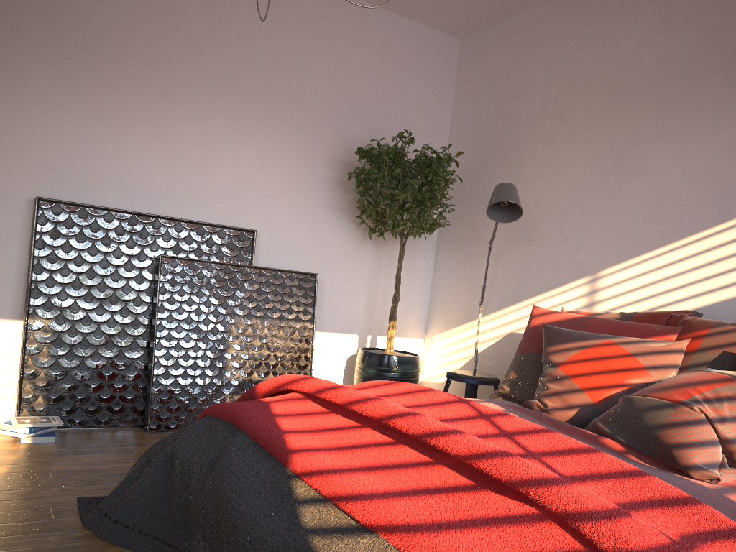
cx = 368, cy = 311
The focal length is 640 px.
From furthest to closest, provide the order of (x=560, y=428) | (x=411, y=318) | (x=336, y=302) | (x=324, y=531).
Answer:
(x=411, y=318), (x=336, y=302), (x=560, y=428), (x=324, y=531)

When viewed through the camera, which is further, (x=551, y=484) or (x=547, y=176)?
(x=547, y=176)

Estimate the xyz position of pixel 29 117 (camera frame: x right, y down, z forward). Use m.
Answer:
(-1.81, -1.04, 3.40)

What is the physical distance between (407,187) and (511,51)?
126 centimetres

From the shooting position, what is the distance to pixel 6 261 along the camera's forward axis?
11.2ft

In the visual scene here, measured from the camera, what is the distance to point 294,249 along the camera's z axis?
4.28 metres

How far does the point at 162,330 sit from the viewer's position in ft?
12.0

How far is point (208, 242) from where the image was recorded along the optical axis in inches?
153

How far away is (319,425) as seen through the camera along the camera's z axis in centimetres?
195

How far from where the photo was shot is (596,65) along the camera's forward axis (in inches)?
147

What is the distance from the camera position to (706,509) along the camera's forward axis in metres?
1.36

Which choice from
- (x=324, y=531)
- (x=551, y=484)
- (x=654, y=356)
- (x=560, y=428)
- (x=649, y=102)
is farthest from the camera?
(x=649, y=102)

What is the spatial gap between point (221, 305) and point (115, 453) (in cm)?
108

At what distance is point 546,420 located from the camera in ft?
7.97

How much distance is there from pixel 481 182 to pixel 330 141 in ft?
3.62

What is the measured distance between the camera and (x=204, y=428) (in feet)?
7.23

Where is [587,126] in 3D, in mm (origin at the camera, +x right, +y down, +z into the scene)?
(1293, -1084, 3747)

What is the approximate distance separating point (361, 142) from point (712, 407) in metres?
3.11

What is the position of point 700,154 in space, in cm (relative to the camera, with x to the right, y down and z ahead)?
(164, -77, 314)

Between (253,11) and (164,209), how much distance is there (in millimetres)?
1370

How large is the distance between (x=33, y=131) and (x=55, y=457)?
5.71ft

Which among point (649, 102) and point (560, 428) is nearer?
point (560, 428)

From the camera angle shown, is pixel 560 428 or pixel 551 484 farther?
pixel 560 428
